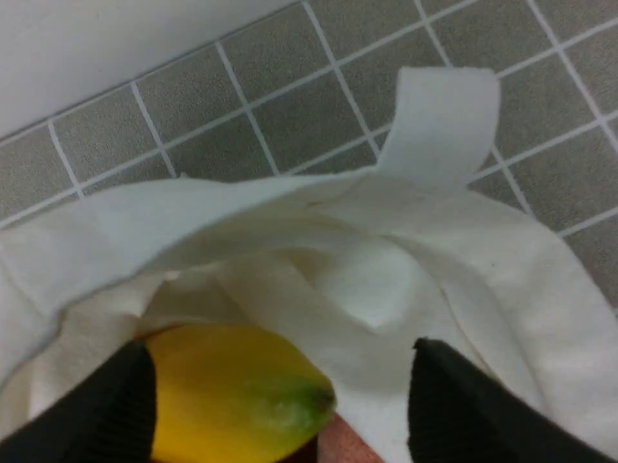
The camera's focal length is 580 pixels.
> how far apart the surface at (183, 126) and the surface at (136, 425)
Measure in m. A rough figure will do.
0.21 metres.
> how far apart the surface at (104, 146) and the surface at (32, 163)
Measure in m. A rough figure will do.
0.04 metres.
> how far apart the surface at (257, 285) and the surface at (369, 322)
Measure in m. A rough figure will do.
0.05 metres.
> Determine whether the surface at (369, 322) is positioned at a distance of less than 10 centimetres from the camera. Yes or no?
No.
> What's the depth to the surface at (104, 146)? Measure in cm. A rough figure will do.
29 centimetres.
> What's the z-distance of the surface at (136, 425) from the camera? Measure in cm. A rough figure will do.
10 centimetres.
